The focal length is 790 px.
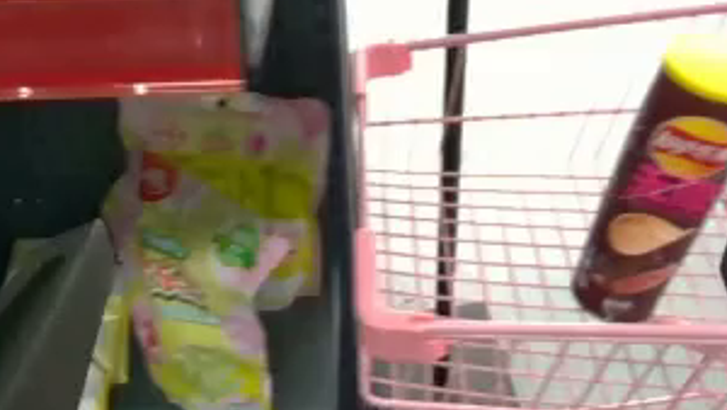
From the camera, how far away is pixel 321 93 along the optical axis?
22.42 inches

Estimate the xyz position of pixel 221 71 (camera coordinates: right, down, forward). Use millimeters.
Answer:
(-51, -47, 288)

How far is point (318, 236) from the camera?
0.59 m

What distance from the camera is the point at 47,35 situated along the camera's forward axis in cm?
28.4

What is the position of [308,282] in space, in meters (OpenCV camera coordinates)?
(-0.042, 0.059, 0.598)

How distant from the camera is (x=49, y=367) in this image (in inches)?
3.74

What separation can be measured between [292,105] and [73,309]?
0.45 meters

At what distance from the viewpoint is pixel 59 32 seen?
0.929 feet

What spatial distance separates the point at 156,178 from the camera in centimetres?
55.1

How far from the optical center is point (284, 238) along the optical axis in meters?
0.55

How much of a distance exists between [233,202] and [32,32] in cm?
27.6

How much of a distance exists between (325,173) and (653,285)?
0.23 meters

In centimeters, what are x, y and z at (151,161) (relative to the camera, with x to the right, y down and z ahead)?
(-14.9, -3.0, 55.8)

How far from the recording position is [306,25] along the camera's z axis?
54.0 cm

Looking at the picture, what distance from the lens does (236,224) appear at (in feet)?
1.76
